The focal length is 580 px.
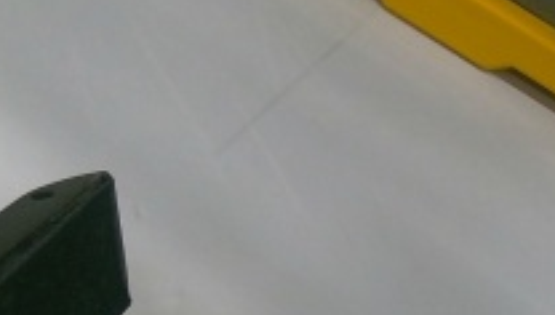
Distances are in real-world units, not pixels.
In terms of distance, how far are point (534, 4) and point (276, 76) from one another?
0.347 ft

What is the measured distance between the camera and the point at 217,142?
166 mm

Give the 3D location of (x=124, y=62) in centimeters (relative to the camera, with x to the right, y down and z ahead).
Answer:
(-4.3, -2.7, 17.7)

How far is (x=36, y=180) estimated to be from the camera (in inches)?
5.67

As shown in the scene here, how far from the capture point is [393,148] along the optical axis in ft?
0.601

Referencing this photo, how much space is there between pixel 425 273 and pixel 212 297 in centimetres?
5.8

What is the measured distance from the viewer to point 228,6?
20.9 cm

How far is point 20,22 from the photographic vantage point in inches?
6.95

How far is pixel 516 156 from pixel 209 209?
113 millimetres

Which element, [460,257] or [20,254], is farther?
[460,257]

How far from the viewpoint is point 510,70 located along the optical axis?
23.1cm

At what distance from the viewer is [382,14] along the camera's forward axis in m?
0.233

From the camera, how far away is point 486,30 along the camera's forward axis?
21.5 cm

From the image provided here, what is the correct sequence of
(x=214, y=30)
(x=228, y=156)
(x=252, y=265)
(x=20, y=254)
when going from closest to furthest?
(x=20, y=254), (x=252, y=265), (x=228, y=156), (x=214, y=30)

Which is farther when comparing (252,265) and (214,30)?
(214,30)

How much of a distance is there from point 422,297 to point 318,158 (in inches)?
1.99

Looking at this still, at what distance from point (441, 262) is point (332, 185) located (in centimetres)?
3.8

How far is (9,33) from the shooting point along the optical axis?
0.568 feet

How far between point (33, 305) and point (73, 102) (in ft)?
0.329

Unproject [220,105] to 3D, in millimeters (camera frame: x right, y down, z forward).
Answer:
(-16, -15, 176)

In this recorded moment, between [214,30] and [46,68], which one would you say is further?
[214,30]

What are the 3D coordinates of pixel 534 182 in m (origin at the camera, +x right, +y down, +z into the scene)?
(0.089, 0.009, 0.191)

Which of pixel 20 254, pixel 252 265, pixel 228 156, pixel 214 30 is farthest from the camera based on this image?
pixel 214 30
